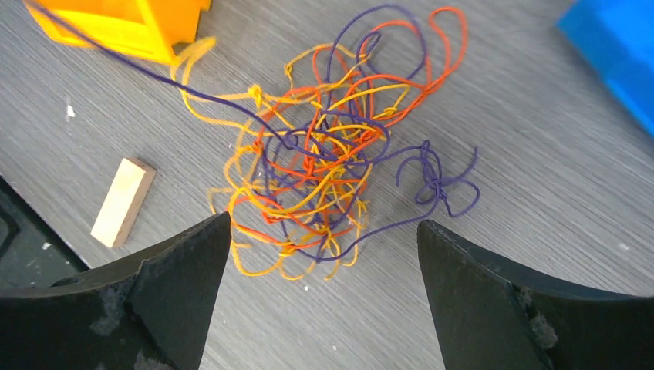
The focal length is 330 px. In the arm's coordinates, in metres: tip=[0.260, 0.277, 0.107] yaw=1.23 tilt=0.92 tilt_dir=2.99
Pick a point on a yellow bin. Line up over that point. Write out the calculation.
Yellow bin: pixel (137, 27)
Going straight down, the gripper lands at: (356, 210)
Offset right in the image ≈ -0.148 m
Offset up in the image ≈ 0.129 m
Image right, in the arm's axes = (cos(yaw), sin(yaw)) = (cos(1.23), sin(1.23)) = (0.334, 0.942)
Image up, in the arm's axes = (-sin(yaw), cos(yaw)) = (-0.942, 0.334)
Move = offset right * image right + offset up * image up = -0.148 * (0.334, 0.942) + 0.129 * (-0.942, 0.334) = (-0.171, -0.096) m
New position = tip + move = (0.260, 0.277) + (-0.171, -0.096) = (0.089, 0.181) m
Length of the move = sqrt((-0.171)^2 + (-0.096)^2) = 0.196 m
Lined up before the move (within 0.02 m)? 0.196 >= 0.02, so no
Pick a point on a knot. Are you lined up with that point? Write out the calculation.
Knot: pixel (255, 92)
Going straight down, the gripper lands at: (356, 210)
Offset right in the image ≈ -0.079 m
Offset up in the image ≈ 0.091 m
Image right, in the arm's axes = (cos(yaw), sin(yaw)) = (cos(1.23), sin(1.23)) = (0.334, 0.942)
Image up, in the arm's axes = (-sin(yaw), cos(yaw)) = (-0.942, 0.334)
Move = offset right * image right + offset up * image up = -0.079 * (0.334, 0.942) + 0.091 * (-0.942, 0.334) = (-0.112, -0.044) m
New position = tip + move = (0.260, 0.277) + (-0.112, -0.044) = (0.148, 0.233) m
Length of the move = sqrt((-0.112)^2 + (-0.044)^2) = 0.120 m
Lined up (within 0.02 m)? 0.120 >= 0.02, so no
